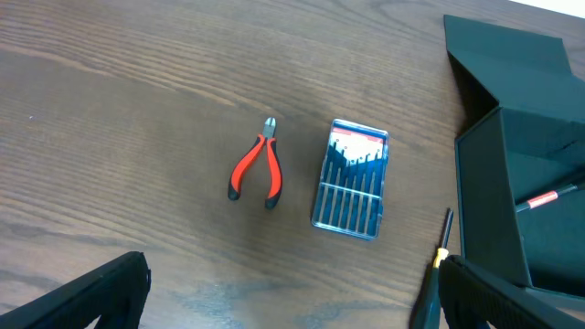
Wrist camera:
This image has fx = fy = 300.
Would nudging the black-handled screwdriver near [427, 311] a little to the right in the camera's view make the gap between the black-handled screwdriver near [427, 311] and the gripper larger or smaller?
larger
From the camera's view, which way would the black-handled screwdriver near [427, 311] have to be slid to move it away from the gripper, left or right?
right
